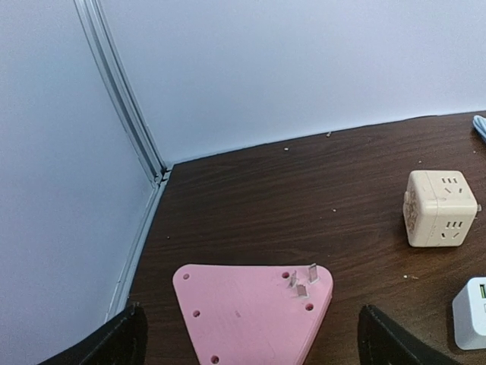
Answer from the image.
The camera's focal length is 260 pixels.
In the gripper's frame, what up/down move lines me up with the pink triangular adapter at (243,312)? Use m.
0.066 metres down
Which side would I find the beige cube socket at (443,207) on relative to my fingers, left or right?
right
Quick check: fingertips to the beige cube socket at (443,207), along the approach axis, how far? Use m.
0.087 metres
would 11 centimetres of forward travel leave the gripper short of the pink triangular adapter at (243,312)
no
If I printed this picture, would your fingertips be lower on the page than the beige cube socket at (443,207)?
yes
